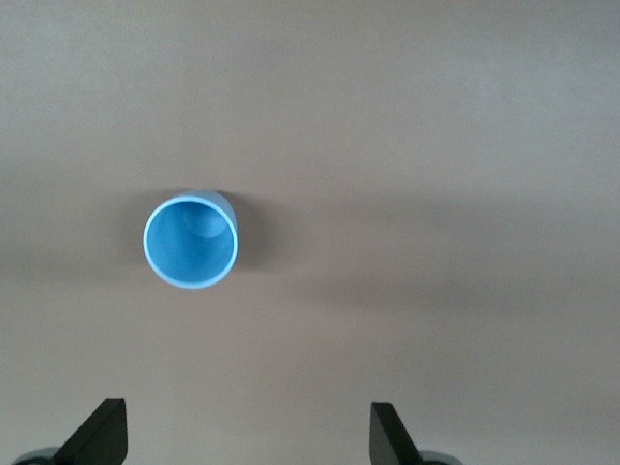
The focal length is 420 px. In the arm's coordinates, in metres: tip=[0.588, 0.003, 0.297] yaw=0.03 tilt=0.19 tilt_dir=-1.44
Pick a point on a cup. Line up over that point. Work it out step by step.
Cup: pixel (192, 230)
Going straight down, the gripper lands at: (260, 230)
Error right in the image ≈ -0.073 m
Error up in the image ≈ 0.001 m
Image right, in the arm's axes = (cos(yaw), sin(yaw)) = (cos(0.03), sin(0.03)) = (1.000, 0.030)
Image up, in the arm's axes = (-sin(yaw), cos(yaw)) = (-0.030, 1.000)
Move = error right × image right + error up × image up = -0.073 × (1.000, 0.030) + 0.001 × (-0.030, 1.000) = (-0.073, -0.001) m
Target = tip + move = (0.588, 0.003) + (-0.073, -0.001) = (0.515, 0.002) m
Distance to move = √((-0.073)² + (-0.001)²) = 0.073 m
Lined up already (within 0.02 m)? 0.073 ≥ 0.02, so no
